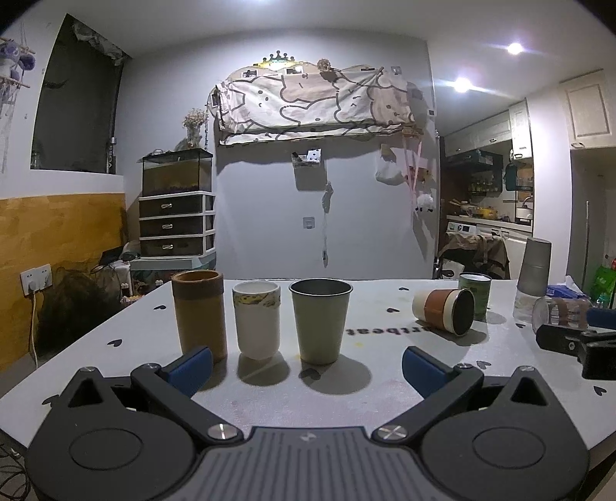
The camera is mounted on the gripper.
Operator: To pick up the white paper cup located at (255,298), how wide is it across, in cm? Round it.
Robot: Around 6 centimeters, I'd say.
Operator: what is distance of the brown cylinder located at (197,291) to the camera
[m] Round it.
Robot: Its depth is about 0.34 meters.
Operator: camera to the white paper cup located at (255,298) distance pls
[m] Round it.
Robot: 0.35 meters.
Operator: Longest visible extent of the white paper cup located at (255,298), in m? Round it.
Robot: It measures roughly 0.11 meters.
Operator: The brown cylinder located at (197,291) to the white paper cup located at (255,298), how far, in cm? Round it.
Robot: 7 centimeters
